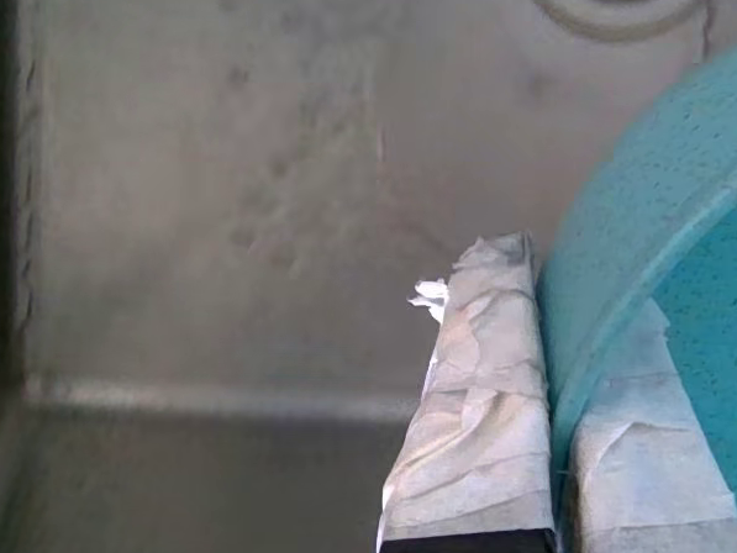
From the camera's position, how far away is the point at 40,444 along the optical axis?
14.55 inches

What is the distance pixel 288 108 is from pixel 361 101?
0.033 meters

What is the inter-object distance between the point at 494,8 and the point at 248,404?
224 mm

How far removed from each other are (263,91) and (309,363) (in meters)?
0.132

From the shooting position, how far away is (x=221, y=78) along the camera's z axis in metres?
0.357

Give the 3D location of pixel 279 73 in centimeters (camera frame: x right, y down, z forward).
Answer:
(-3.8, -8.9, 36.2)

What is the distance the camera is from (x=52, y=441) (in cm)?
37.2

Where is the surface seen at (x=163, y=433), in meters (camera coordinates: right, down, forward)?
(-0.095, 0.074, 0.387)

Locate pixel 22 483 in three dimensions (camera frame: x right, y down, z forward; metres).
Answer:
(-0.145, 0.088, 0.354)

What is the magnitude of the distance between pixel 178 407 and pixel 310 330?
0.239ft

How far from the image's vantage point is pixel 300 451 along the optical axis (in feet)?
1.293

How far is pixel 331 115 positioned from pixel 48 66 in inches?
4.57

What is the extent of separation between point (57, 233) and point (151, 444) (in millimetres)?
103

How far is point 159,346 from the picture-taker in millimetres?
389

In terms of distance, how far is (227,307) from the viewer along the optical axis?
388 mm

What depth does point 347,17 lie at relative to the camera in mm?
362

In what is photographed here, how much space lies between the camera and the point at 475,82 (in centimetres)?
38.4

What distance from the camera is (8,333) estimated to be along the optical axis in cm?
37.1
